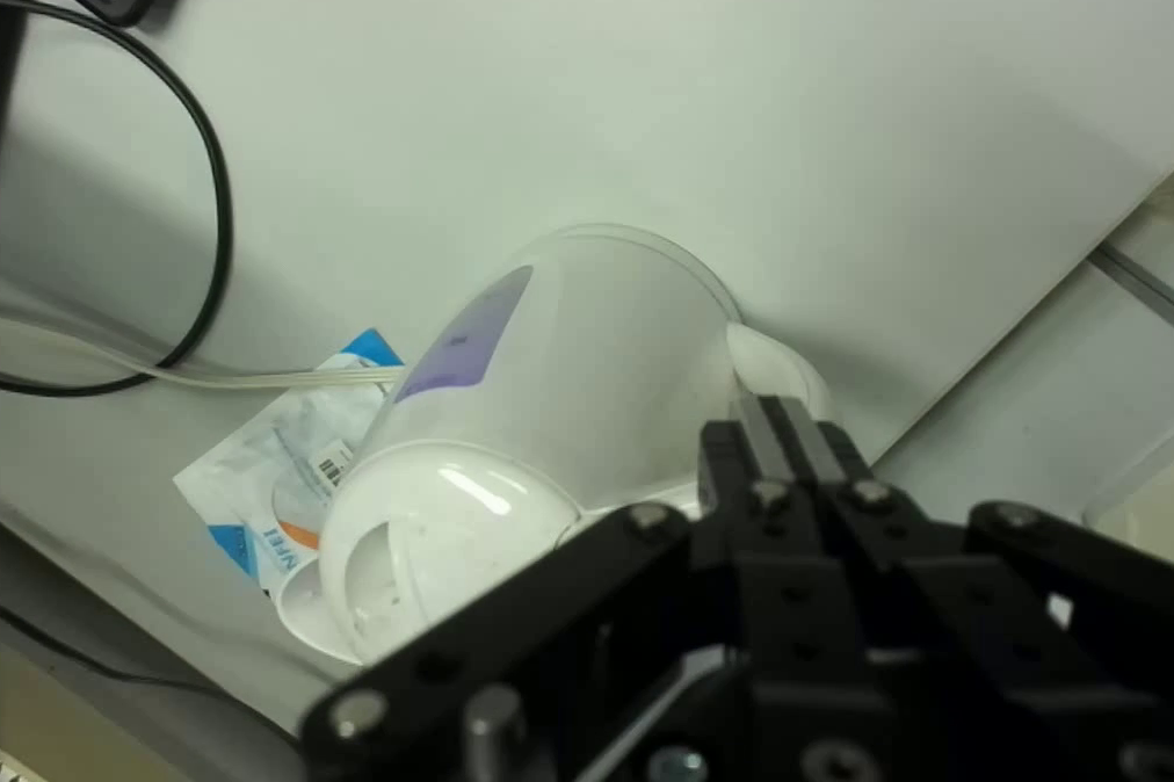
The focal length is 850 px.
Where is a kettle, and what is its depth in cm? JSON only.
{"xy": [549, 408], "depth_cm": 28.3}
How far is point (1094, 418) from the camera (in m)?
0.348
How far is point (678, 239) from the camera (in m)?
0.458
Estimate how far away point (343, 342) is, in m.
0.530
